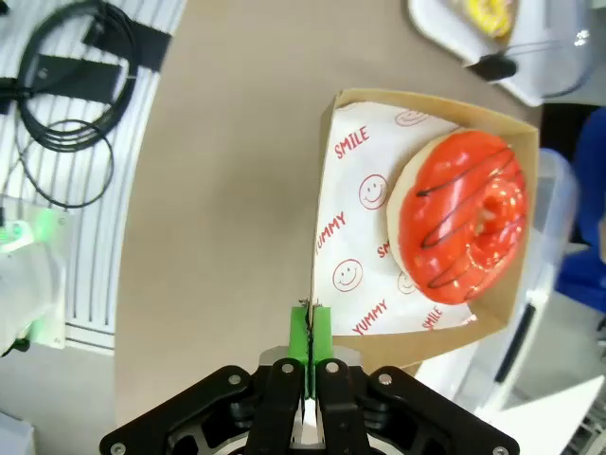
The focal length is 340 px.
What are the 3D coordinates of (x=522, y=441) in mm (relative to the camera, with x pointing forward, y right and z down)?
(814, 722, 679)

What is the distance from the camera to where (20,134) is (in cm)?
38.0

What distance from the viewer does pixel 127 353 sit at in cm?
37.4

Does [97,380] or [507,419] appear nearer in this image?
[507,419]

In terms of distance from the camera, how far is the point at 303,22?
13.61 inches

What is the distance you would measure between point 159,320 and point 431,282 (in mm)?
331

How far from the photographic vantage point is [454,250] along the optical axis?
0.498ft

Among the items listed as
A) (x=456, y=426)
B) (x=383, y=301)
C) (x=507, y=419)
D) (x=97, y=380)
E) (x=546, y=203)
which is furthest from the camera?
(x=97, y=380)

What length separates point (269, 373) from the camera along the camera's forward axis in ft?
0.332

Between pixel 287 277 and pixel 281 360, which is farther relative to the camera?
pixel 287 277

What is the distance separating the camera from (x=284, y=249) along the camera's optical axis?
0.404 metres

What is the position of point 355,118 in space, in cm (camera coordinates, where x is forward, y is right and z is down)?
(15.3, 2.4, -5.4)

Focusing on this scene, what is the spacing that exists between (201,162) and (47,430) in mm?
1713

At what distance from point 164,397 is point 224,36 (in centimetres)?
45.5

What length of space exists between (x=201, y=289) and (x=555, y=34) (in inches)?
28.12

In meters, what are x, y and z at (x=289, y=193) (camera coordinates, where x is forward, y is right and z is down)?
(0.390, -0.016, -0.047)

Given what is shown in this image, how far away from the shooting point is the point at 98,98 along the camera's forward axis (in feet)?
1.333

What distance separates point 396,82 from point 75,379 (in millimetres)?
1545

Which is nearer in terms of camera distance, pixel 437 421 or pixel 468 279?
pixel 437 421

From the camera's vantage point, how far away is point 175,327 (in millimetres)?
385

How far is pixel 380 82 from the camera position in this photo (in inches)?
15.37

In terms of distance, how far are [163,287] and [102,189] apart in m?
0.206

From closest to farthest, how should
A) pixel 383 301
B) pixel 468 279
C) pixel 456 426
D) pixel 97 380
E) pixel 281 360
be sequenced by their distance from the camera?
pixel 456 426 < pixel 281 360 < pixel 468 279 < pixel 383 301 < pixel 97 380
